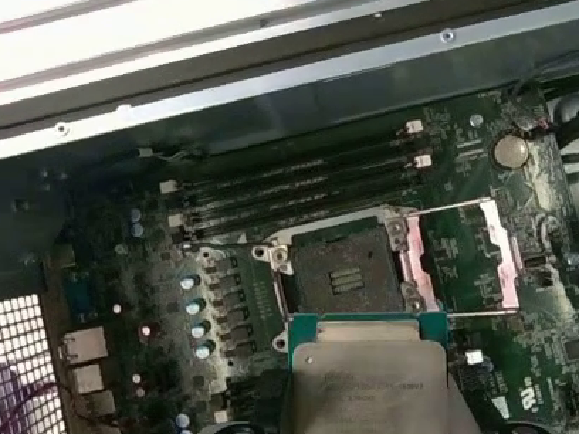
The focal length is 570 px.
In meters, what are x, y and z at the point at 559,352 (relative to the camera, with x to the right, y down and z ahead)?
(0.160, 0.080, 0.325)

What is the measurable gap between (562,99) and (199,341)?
27.1cm

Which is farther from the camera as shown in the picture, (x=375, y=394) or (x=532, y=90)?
(x=532, y=90)

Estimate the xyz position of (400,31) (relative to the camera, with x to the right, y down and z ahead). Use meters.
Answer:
(0.039, -0.064, 0.190)

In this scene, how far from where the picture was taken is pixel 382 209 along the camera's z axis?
0.333m

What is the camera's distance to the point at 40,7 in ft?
1.266

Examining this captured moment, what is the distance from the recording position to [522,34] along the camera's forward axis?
18.9cm

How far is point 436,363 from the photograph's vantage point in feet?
0.510

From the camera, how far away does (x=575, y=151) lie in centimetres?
34.1

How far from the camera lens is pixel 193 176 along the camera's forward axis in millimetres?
346

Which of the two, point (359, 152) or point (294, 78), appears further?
point (359, 152)

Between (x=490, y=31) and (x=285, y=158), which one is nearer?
(x=490, y=31)

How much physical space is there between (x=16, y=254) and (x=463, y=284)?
0.784ft

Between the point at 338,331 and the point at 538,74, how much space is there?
24.2cm

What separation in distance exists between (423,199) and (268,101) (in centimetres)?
12.7

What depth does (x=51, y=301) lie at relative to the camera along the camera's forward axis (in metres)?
0.328

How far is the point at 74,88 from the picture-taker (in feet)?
0.657

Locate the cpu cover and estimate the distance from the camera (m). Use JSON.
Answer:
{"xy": [460, 256], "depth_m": 0.331}
